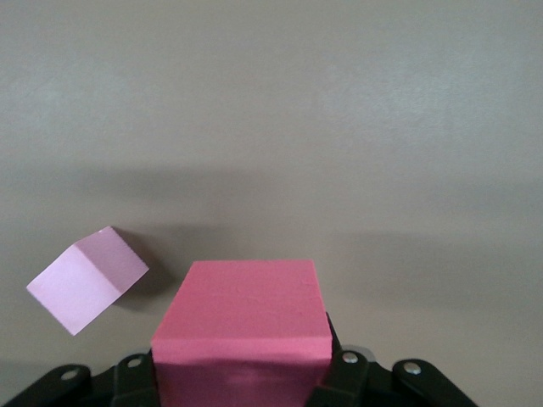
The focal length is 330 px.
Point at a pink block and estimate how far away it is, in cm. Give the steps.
Location: (242, 339)
Edge pixels: (155, 333), (330, 333)
Apparent size = 330 − 155 = 175 px
Actual size ≈ 5.9 cm
Depth = focal length × actual size ÷ apparent size = 330 × 5.9 ÷ 175 = 11.1 cm
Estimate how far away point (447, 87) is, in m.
0.29
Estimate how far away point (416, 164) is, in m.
0.30
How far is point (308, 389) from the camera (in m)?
0.11
